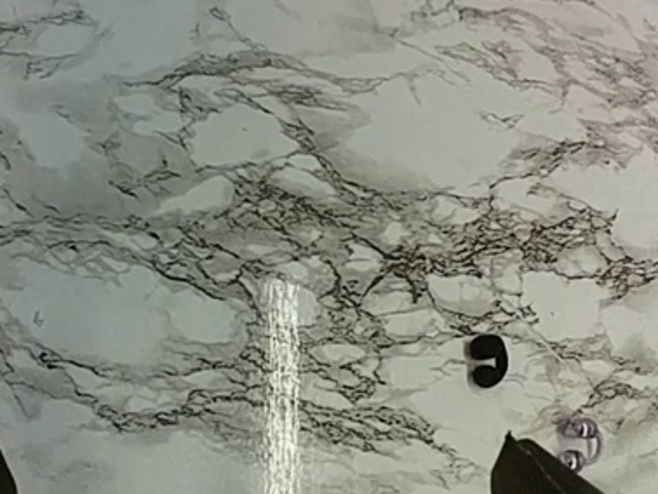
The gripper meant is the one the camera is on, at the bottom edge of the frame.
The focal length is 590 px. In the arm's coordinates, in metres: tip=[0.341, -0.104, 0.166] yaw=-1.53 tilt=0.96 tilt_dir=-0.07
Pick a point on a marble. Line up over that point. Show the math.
Marble: pixel (176, 176)
Going straight down, the gripper lands at: (201, 487)
Offset right in the image ≈ -0.015 m
Offset up in the image ≈ 0.154 m
Image right, in the arm's axes = (cos(yaw), sin(yaw)) = (cos(-1.53), sin(-1.53)) = (0.041, -0.999)
Image up, in the arm's axes = (-sin(yaw), cos(yaw)) = (0.999, 0.041)
Move = offset right × image right + offset up × image up = -0.015 × (0.041, -0.999) + 0.154 × (0.999, 0.041) = (0.153, 0.021) m
New position = tip + move = (0.341, -0.104) + (0.153, 0.021) = (0.494, -0.083) m
Distance to move = √(0.153² + 0.021²) = 0.154 m
Lined up before the move (within 0.02 m)? 0.154 ≥ 0.02, so no
